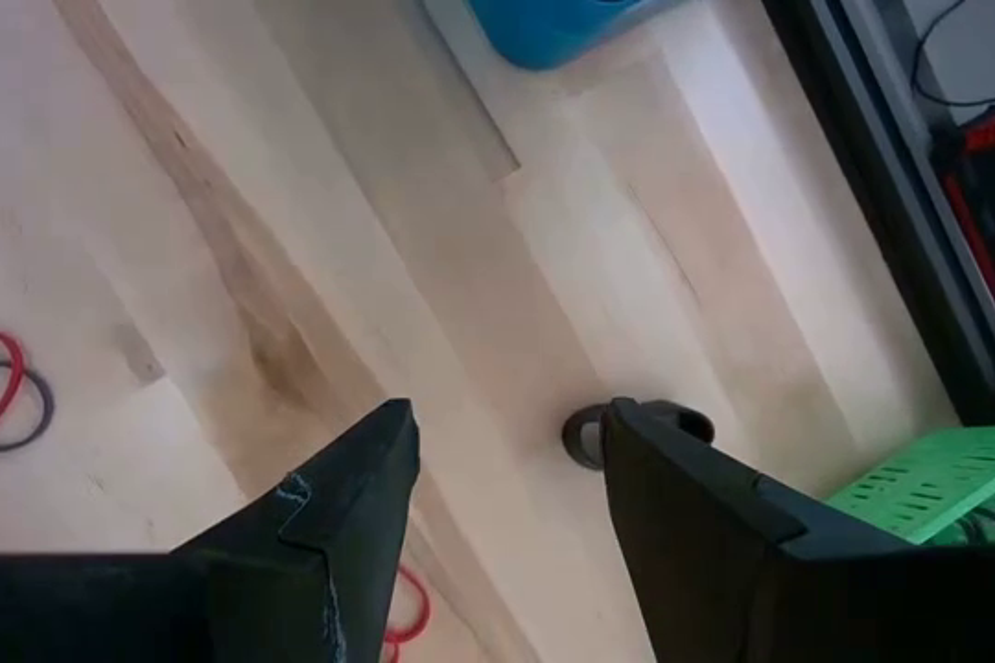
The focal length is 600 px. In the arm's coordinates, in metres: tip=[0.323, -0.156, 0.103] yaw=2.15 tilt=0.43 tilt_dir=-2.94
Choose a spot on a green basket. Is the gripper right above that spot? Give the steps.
Green basket: pixel (970, 468)
Spot straight below the gripper: (440, 387)
Error right in the image: about 0.189 m
Error up in the image: about -0.028 m
Image right, in the arm's axes = (cos(yaw), sin(yaw)) = (cos(2.15), sin(2.15)) = (-0.547, 0.837)
Image up, in the arm's axes = (-sin(yaw), cos(yaw)) = (-0.837, -0.547)
Move = error right * image right + error up * image up = 0.189 * (-0.547, 0.837) + (-0.028) * (-0.837, -0.547) = (-0.080, 0.174) m
New position = tip + move = (0.323, -0.156) + (-0.080, 0.174) = (0.243, 0.018) m
Length of the move = sqrt((-0.080)^2 + 0.174^2) = 0.192 m
Lined up (within 0.02 m)? 0.192 >= 0.02, so no
